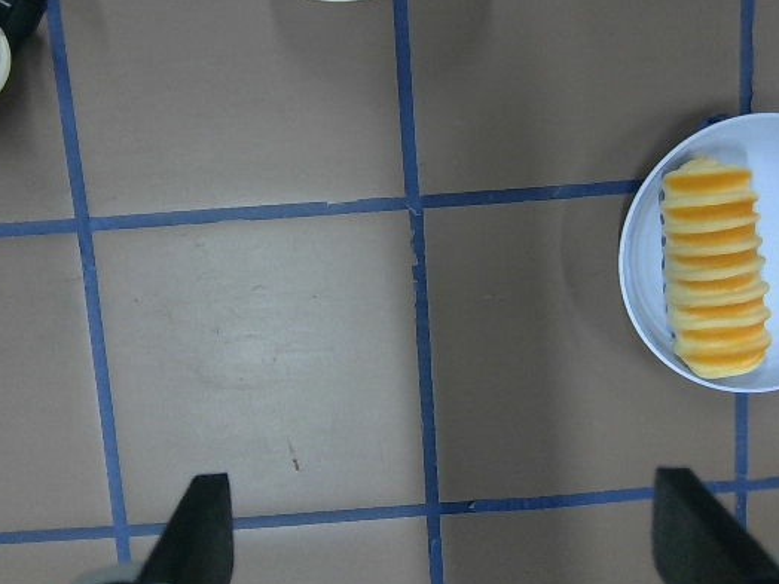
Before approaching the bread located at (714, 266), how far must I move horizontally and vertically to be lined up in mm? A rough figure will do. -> right: 207; up: 3
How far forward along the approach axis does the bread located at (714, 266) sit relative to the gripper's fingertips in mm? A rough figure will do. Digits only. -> 307
